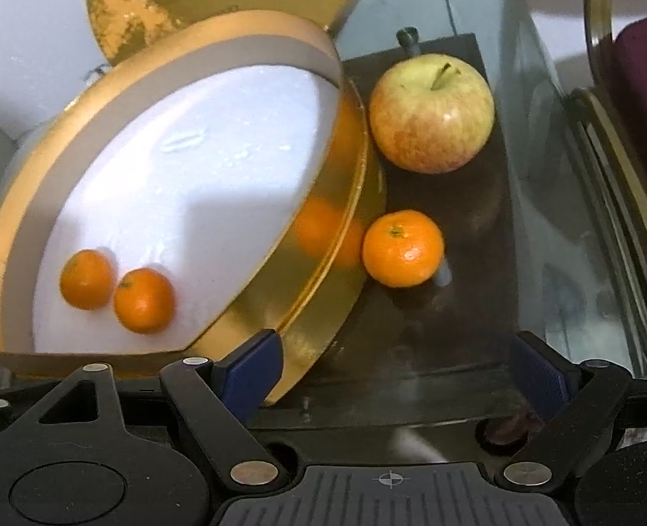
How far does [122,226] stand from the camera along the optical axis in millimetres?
385

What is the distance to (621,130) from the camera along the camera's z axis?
303mm

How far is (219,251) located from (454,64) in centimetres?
20.1

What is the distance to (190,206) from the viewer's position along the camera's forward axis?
358mm

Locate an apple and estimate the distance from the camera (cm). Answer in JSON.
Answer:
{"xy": [431, 112], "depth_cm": 24.9}

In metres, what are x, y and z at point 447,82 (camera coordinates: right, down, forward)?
(0.072, -0.108, 0.255)

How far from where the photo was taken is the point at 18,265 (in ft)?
1.279

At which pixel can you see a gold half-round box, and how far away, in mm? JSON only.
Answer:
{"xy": [7, 240], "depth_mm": 381}

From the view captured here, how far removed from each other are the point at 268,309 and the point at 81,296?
7.33 inches

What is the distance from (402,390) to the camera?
9.96 inches

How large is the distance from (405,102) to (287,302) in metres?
0.132

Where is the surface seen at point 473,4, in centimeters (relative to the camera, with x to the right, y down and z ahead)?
(15.8, -28.8, 43.9)

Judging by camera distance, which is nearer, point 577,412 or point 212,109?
point 577,412

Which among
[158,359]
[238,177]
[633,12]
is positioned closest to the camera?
[158,359]

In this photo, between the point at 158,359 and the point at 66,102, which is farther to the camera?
the point at 66,102

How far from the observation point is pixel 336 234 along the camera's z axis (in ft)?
0.794

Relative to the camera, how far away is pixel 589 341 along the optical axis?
231 mm

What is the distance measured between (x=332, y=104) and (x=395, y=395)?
0.223 meters

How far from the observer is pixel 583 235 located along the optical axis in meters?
0.267

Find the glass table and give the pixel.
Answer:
[548, 240]
